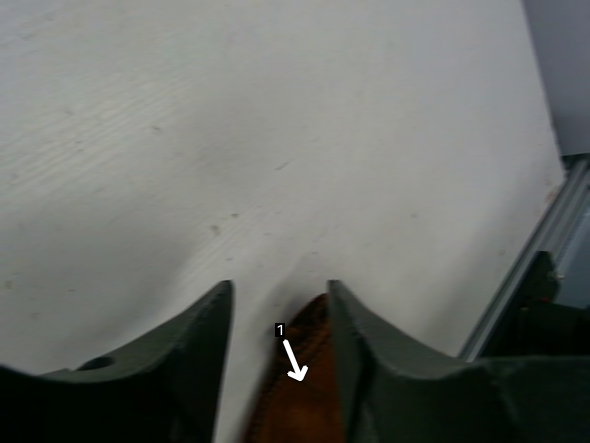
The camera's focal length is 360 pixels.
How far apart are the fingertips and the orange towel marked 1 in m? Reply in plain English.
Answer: Close to 0.115 m.
